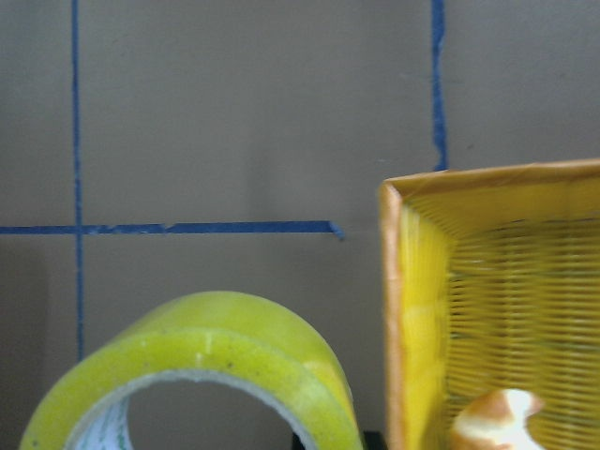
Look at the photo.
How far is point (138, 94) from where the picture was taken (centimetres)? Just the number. 45.5
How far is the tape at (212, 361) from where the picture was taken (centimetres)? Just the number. 11.1
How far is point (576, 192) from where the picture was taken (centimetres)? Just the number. 25.0
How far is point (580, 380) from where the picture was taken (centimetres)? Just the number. 27.9
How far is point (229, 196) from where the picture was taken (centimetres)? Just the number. 40.6
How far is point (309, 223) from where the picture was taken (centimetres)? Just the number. 37.2
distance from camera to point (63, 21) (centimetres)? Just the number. 50.5
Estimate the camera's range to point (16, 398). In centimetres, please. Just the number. 53.7
